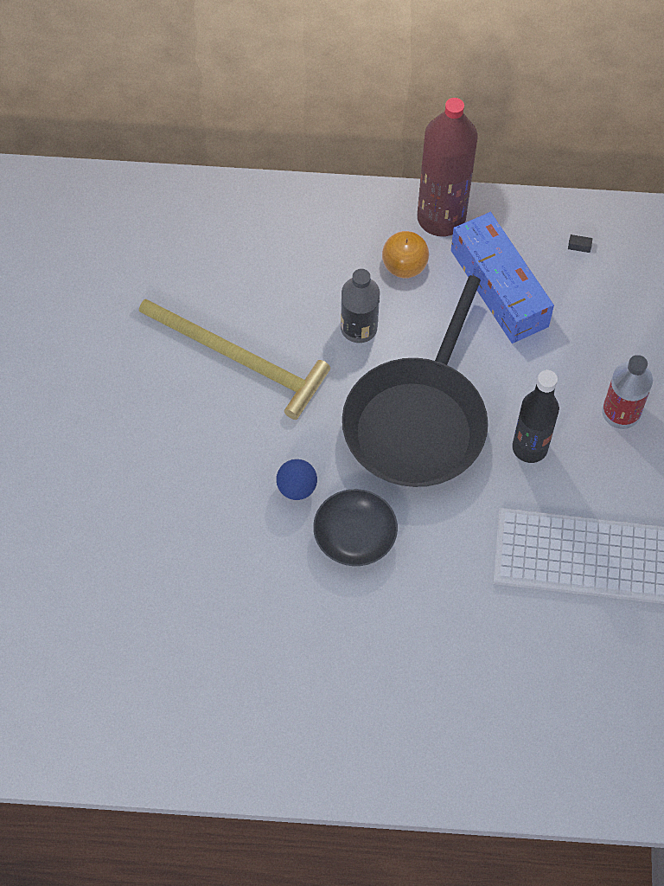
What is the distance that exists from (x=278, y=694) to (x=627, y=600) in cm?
57.2

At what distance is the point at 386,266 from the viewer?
288.9 centimetres

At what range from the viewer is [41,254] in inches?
115.46

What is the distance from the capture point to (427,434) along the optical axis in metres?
2.774

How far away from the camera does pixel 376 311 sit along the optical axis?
9.175 feet

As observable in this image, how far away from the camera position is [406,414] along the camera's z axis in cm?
279.1

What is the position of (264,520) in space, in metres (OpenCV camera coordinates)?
(-0.108, 0.125, 2.704)

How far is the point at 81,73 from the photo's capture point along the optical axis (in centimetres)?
303.0

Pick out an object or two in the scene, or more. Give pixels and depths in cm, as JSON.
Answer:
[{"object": "bottle", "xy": [537, 420], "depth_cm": 262.9}]

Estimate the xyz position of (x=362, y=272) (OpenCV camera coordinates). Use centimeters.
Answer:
(5.0, -27.9, 273.4)

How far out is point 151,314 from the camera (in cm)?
285.6

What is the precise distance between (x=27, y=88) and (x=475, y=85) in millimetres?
823

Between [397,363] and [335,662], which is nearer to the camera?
[335,662]

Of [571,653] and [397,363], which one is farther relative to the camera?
[397,363]

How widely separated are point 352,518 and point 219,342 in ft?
1.275

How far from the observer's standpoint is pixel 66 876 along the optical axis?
324.1 cm

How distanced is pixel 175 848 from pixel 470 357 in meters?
1.162
